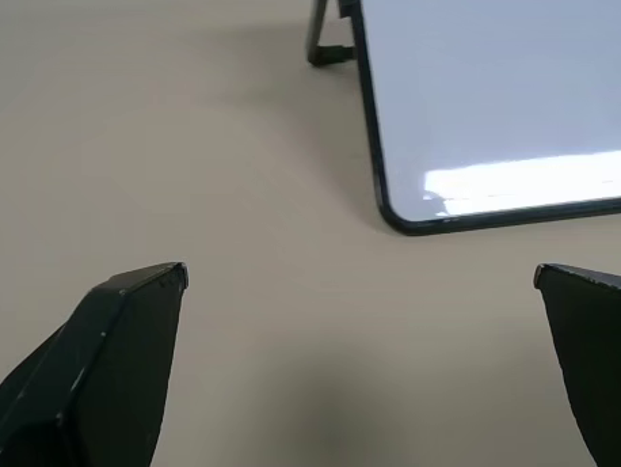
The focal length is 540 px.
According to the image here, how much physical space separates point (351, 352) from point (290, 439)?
0.033 meters

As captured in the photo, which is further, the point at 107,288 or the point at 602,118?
the point at 602,118

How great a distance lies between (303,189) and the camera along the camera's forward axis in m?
0.226

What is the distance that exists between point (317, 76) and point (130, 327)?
9.82 inches

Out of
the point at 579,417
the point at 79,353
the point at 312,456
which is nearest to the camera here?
the point at 79,353

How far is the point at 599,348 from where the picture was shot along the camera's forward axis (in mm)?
80

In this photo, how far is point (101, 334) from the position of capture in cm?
6.7

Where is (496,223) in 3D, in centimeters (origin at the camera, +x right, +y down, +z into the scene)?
(6.9, -0.3, 19.7)

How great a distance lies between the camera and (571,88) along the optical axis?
8.13 inches

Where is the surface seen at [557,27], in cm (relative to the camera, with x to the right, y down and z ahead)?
(9.9, -8.2, 21.1)

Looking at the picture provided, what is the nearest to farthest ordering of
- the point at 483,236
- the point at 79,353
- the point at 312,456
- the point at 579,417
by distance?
the point at 79,353
the point at 579,417
the point at 312,456
the point at 483,236

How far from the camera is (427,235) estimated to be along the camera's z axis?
20.0 centimetres

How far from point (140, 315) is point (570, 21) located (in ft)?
0.686

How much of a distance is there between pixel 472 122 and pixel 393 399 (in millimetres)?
114

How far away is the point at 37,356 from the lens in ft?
0.216

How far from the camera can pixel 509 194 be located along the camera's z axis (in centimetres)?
19.8

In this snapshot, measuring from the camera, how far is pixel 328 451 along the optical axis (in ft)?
0.429

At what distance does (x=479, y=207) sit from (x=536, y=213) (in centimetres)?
2.2

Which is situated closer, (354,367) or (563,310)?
(563,310)

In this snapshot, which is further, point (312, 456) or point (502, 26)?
point (502, 26)

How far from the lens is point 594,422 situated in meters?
0.081

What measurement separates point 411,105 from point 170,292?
139 millimetres

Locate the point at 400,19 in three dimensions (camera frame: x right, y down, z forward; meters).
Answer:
(0.035, -0.084, 0.210)
